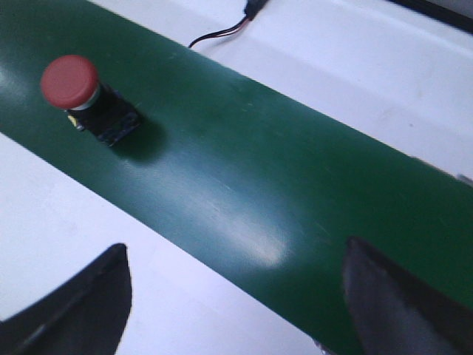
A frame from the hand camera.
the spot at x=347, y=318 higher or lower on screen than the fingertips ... Lower.
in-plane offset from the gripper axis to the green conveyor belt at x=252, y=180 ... Right 0.010 m, down 0.036 m.
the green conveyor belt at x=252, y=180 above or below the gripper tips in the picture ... Above.
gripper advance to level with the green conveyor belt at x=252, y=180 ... 0.162 m.
